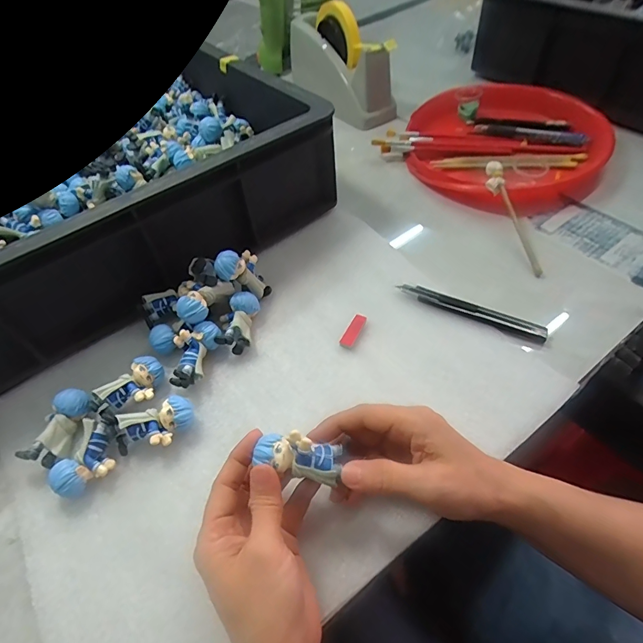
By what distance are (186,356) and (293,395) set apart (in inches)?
3.96

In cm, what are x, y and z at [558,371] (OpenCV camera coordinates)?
(20.1, 4.3, 34.9)

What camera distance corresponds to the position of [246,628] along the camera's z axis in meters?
0.21

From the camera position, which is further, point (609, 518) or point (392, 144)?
point (392, 144)

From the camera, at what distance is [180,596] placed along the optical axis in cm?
26.5

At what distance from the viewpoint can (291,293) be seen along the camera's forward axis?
0.43 metres

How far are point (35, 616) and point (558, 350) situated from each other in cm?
43.8

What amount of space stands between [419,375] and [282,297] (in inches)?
6.25

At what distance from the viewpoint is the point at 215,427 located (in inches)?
13.25

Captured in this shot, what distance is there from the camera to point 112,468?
0.32 m

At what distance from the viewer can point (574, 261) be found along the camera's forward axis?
16.90 inches

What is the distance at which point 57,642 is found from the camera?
0.25 metres

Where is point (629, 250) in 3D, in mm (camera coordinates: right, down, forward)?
(321, -74, 432)

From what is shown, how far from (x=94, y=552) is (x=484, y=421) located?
0.30 metres

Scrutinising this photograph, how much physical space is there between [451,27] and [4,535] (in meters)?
0.99

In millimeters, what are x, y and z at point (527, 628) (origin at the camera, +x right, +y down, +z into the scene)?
(199, 296, 394)

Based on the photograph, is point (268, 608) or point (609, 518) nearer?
point (268, 608)

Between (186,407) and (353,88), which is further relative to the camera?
(353,88)

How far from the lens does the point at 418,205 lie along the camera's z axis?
1.710 ft

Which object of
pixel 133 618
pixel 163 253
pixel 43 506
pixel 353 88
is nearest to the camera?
pixel 133 618

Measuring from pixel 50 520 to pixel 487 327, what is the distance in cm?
38.8

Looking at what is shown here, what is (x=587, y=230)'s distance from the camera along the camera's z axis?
45.9 cm

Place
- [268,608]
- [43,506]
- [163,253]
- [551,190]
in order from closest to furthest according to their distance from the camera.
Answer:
[268,608], [43,506], [163,253], [551,190]
